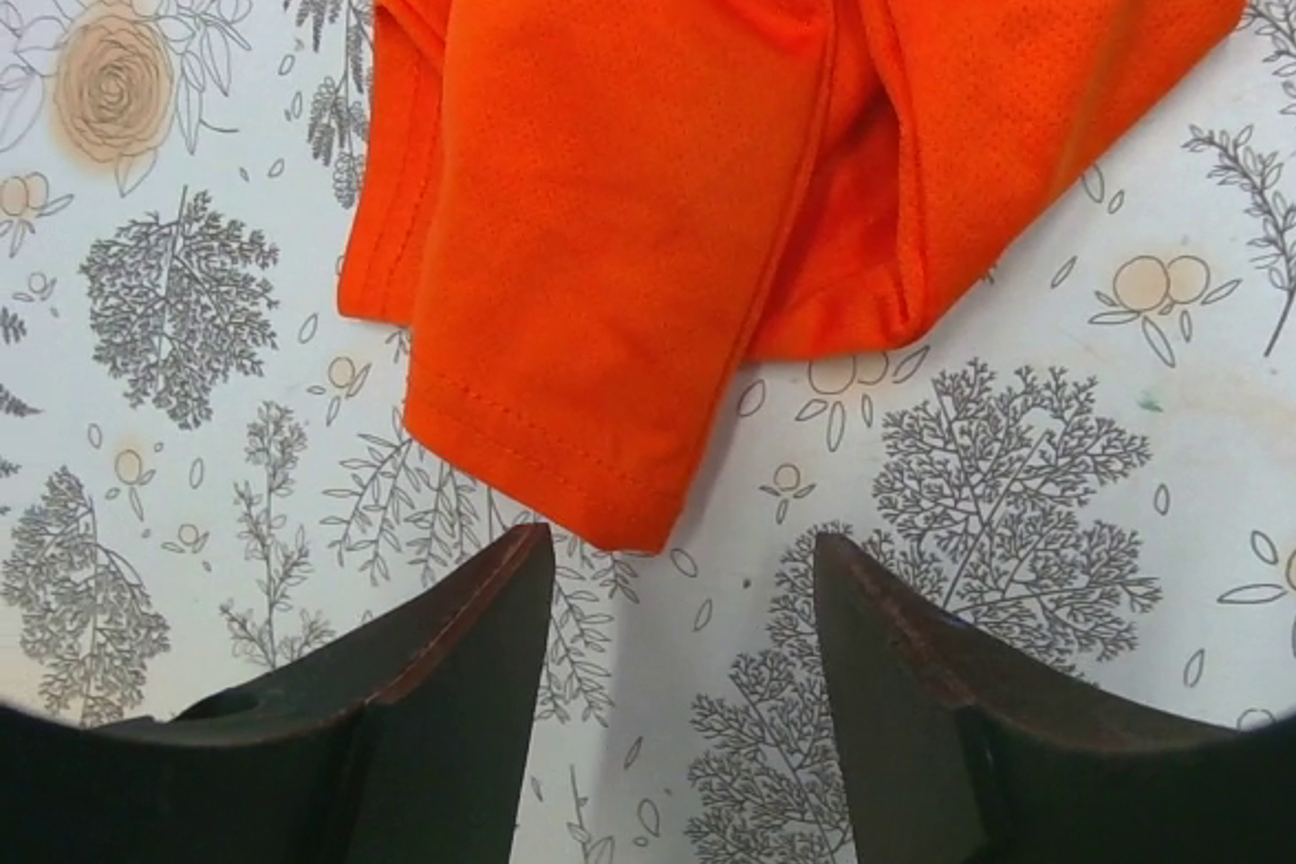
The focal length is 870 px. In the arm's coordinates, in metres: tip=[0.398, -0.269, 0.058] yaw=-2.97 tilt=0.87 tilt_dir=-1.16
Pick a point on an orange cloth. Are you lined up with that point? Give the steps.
Orange cloth: pixel (684, 144)
Where the gripper would land, going straight down: (729, 521)
Gap right in the picture ~ -0.002 m
Gap up in the picture ~ 0.070 m
Picture right, in the arm's axes = (cos(yaw), sin(yaw)) = (cos(-2.97), sin(-2.97)) = (-0.985, -0.171)
Picture up, in the arm's axes = (-sin(yaw), cos(yaw)) = (0.171, -0.985)
Move = gap right * picture right + gap up * picture up = -0.002 * (-0.985, -0.171) + 0.070 * (0.171, -0.985) = (0.014, -0.069) m
New position = tip + move = (0.398, -0.269) + (0.014, -0.069) = (0.412, -0.338) m
Distance to move = sqrt(0.014**2 + (-0.069)**2) = 0.070 m
Lined up (within 0.02 m)? 0.070 >= 0.02, so no
